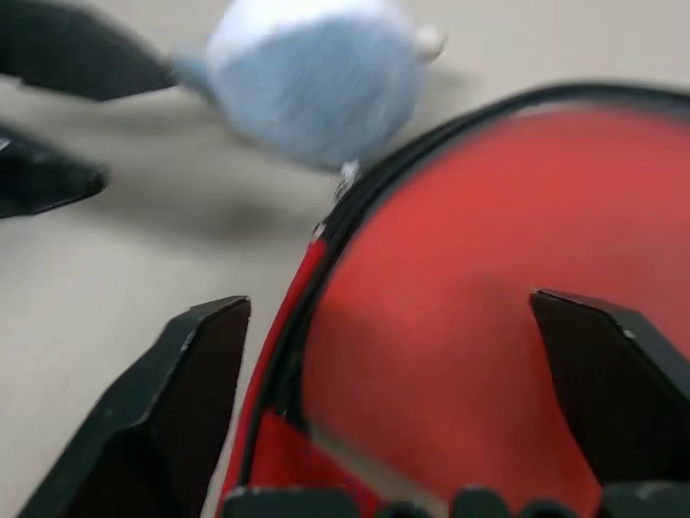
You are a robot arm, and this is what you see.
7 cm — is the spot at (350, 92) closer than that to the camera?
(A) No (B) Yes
A
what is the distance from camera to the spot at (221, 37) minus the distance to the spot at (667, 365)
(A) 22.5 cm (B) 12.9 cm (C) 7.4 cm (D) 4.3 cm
C
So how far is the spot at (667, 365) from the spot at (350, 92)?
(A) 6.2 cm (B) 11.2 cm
B
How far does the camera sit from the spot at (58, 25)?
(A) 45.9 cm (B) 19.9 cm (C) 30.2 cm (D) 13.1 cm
D
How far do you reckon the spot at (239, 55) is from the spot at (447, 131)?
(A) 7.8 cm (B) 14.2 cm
A
